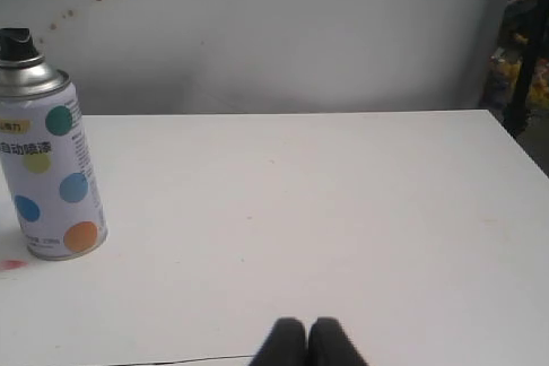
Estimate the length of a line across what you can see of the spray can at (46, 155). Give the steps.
Physical span ~ 17.0 cm
Opposite edges: (7, 28), (77, 256)
Span in the image = sqrt((77 - 7)**2 + (256 - 28)**2) = 239 px
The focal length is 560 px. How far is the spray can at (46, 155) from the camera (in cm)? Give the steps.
Depth = focal length * physical span / span in the image = 560 * 17.0 / 239 = 39.8 cm
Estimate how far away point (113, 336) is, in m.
0.37
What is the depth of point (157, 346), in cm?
36.6
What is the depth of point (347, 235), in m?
0.48
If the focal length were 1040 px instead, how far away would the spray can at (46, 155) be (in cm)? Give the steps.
Depth = focal length * physical span / span in the image = 1040 * 17.0 / 239 = 74.0 cm
